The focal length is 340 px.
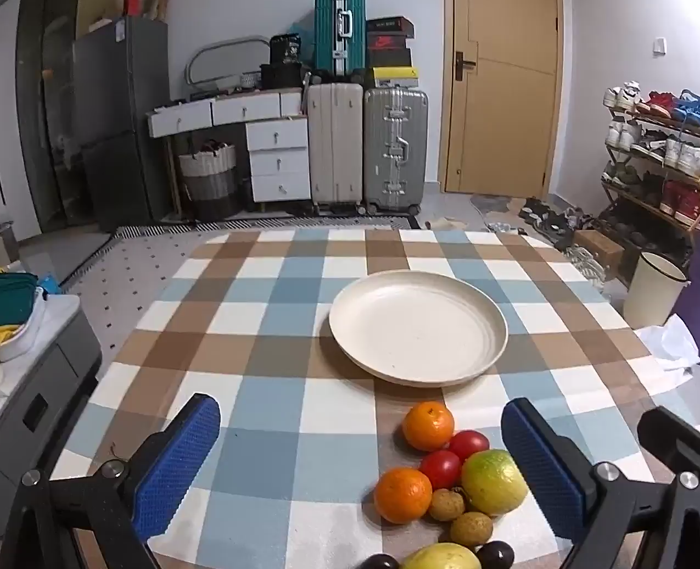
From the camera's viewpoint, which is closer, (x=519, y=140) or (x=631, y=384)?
(x=631, y=384)

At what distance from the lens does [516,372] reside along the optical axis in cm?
37.4

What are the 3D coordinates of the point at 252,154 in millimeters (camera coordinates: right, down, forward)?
(-666, -890, 2116)

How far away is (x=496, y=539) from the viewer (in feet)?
0.644

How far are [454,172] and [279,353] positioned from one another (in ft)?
9.739

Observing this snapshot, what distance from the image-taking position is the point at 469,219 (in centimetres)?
234.6

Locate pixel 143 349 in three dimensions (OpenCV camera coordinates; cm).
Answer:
(-27.6, 8.2, 38.4)

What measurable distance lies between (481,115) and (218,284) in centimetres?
295.9

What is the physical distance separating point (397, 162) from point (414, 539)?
215.4cm

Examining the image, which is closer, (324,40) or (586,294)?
(586,294)

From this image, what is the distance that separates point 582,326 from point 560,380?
151mm

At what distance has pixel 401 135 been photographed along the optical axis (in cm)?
200.3

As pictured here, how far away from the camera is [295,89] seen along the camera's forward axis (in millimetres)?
1899

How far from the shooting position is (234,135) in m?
2.268

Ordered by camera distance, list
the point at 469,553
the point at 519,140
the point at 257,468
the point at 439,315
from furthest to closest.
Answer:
the point at 519,140
the point at 439,315
the point at 257,468
the point at 469,553

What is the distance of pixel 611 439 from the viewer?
0.265 m

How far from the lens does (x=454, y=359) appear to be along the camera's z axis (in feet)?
1.281

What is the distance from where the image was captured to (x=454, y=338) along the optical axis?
42.3 centimetres

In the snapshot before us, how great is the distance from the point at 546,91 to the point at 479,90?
0.728 metres

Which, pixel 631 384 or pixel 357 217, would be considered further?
pixel 357 217

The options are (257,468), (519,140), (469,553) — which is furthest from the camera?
(519,140)

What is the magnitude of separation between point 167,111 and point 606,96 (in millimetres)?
2996

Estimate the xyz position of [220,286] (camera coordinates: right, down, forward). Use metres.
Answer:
(-0.218, 0.003, 0.540)
